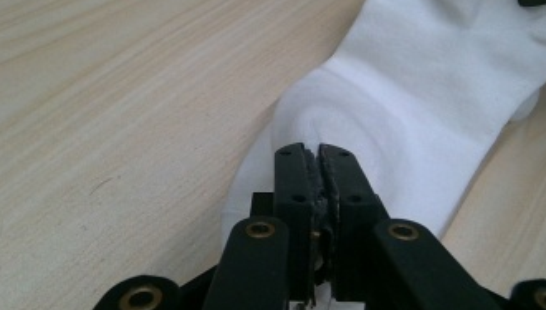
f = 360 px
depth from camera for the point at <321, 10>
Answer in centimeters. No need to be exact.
approx. 20 centimeters
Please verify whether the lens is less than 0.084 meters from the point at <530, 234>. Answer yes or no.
no
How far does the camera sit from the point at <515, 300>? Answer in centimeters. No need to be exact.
approx. 5 centimeters
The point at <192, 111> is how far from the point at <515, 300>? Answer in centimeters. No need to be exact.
approx. 13 centimeters
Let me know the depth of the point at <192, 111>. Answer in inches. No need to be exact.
approx. 6 inches
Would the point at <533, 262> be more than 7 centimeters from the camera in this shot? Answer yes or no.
yes
